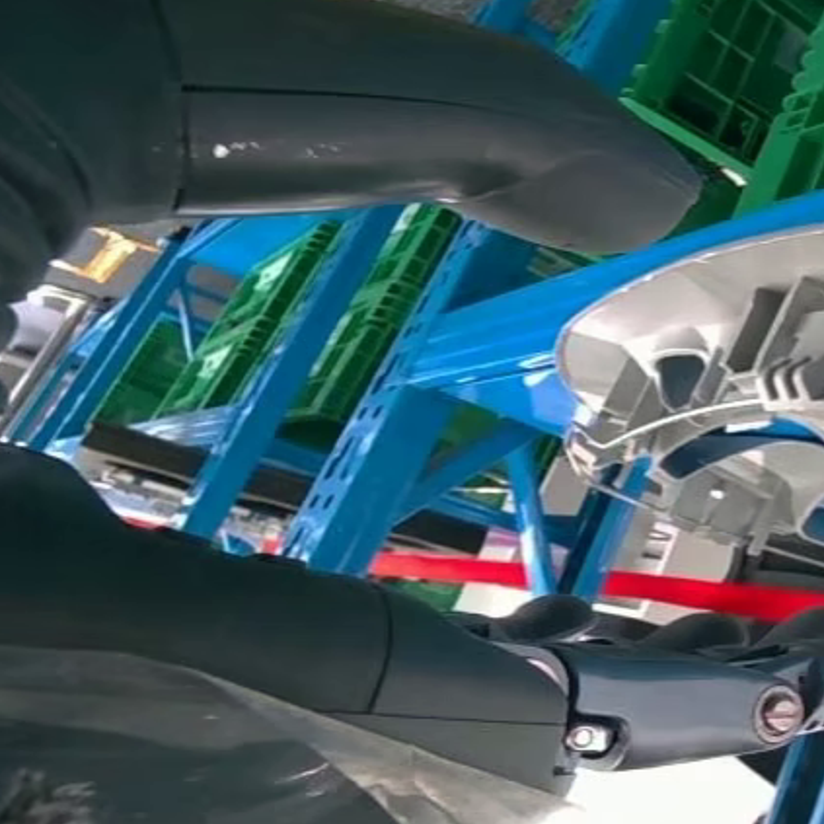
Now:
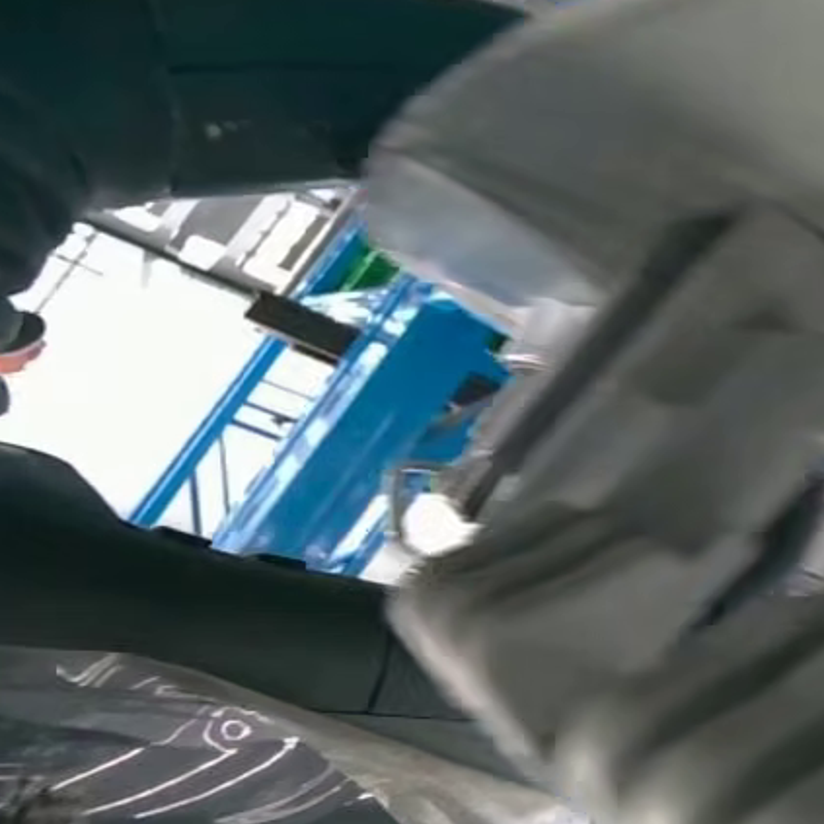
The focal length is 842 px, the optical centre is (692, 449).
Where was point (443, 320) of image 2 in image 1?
[425, 402]
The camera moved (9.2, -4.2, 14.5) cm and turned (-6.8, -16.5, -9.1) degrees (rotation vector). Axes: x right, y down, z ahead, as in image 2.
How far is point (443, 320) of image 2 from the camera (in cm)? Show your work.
Match in image 1: (425, 402)
Lens distortion: small
Without the rotation = (425, 402) rotated by (6.8, 16.5, 9.1) degrees = (691, 283)
Shift in x = 691 - 443 = 248 px
Pixels from centre = 691 - 692 = -1 px
Depth = (focal length × move right - pixels from centre × move ahead) / shift = (842 × 9.2 - (-1) × 14.5) / 248 = (7746.4 - (-14.5)) / 248 = 7760.9 / 248 = 31.3 cm
